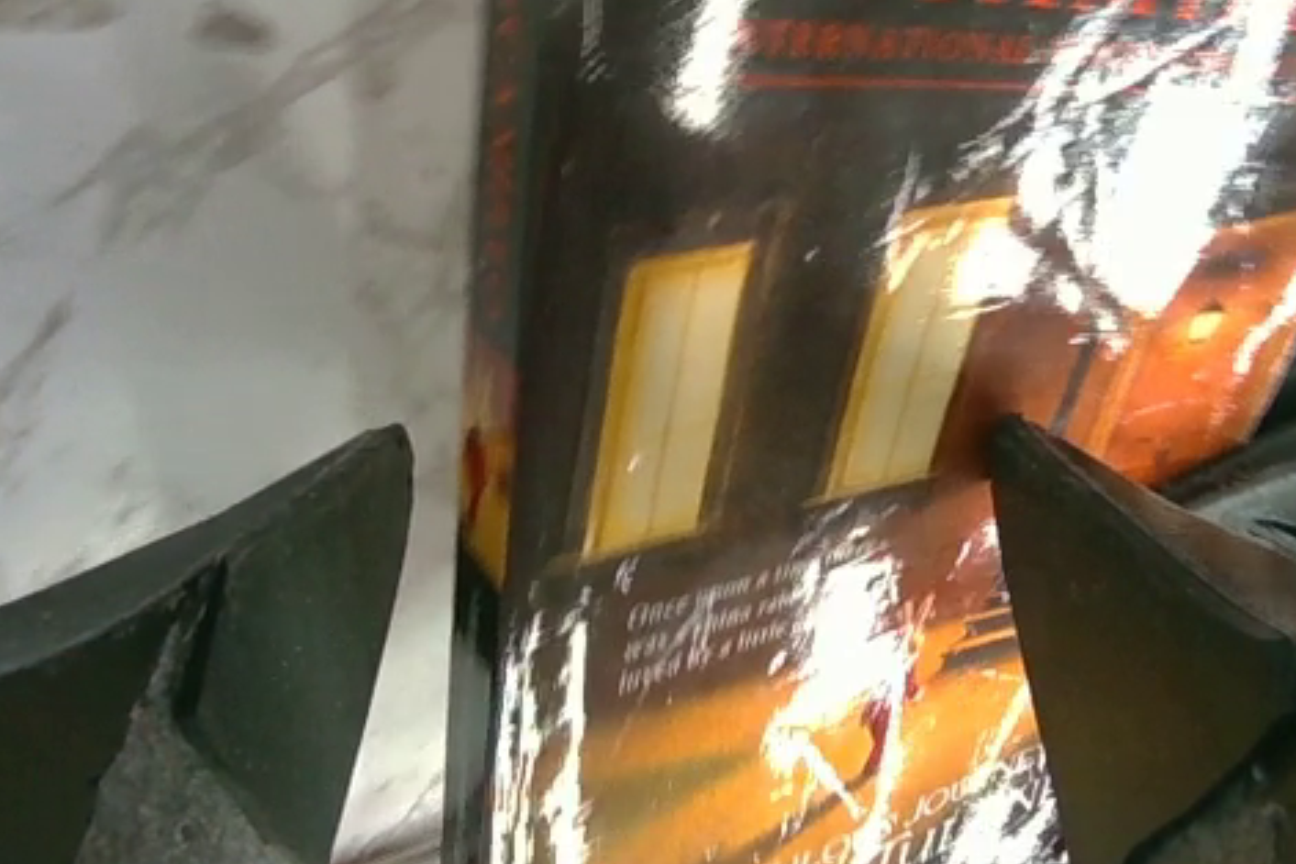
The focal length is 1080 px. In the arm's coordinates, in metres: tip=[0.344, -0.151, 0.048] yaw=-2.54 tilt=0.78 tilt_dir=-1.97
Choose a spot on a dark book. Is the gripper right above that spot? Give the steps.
Dark book: at (978, 9)
Spot straight below the gripper: (698, 443)
Offset right in the image ≈ 0.017 m
Offset up in the image ≈ 0.061 m
Image right, in the arm's axes = (cos(yaw), sin(yaw)) = (cos(-2.54), sin(-2.54)) = (-0.824, -0.566)
Image up, in the arm's axes = (-sin(yaw), cos(yaw)) = (0.566, -0.824)
Move = offset right × image right + offset up × image up = 0.017 × (-0.824, -0.566) + 0.061 × (0.566, -0.824) = (0.021, -0.060) m
Goal = tip + move = (0.344, -0.151) + (0.021, -0.060) = (0.365, -0.211) m
Length of the move = √(0.021² + (-0.060)²) = 0.064 m
Lined up (within 0.02 m)? 0.064 ≥ 0.02, so no
